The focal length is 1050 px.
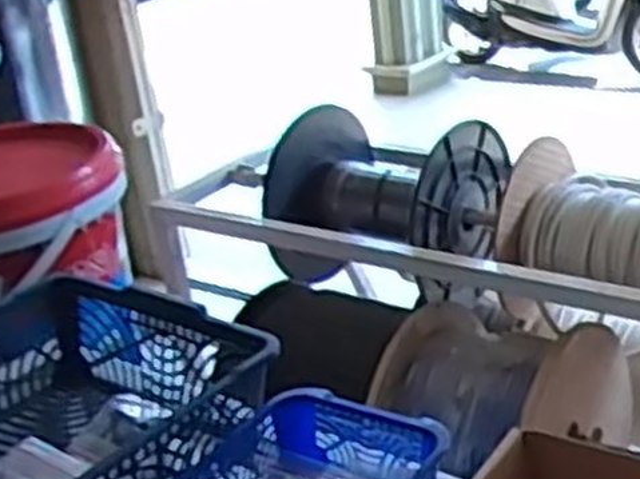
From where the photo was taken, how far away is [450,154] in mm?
1575

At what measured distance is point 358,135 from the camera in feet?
6.04

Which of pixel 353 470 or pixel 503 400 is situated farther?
pixel 503 400

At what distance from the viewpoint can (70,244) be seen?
1.23m

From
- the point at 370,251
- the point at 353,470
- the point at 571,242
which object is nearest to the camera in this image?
the point at 353,470

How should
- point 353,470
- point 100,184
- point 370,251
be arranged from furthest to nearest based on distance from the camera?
point 370,251
point 100,184
point 353,470

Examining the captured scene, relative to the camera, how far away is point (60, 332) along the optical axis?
0.82m

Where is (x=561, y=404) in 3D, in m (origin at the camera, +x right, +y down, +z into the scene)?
(0.312, 0.214, 1.340)

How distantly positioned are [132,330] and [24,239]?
0.56 metres

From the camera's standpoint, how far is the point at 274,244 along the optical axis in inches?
65.96

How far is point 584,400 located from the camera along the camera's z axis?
1.41 meters

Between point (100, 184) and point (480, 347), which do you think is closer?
point (100, 184)

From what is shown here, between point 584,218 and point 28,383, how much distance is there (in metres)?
0.87

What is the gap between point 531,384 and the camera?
1.28 meters

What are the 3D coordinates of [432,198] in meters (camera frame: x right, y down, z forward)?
(0.166, -0.061, 1.544)

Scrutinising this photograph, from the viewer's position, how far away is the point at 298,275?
1752 millimetres

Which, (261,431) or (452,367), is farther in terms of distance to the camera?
(452,367)

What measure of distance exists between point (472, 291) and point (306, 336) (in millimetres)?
280

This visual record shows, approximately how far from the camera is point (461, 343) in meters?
1.46

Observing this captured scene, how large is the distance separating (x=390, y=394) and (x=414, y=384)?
36 millimetres

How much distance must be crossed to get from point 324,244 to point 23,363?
0.97 metres

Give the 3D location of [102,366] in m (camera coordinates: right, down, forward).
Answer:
(-0.165, 0.096, 0.813)

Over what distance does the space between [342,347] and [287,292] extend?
0.15 metres
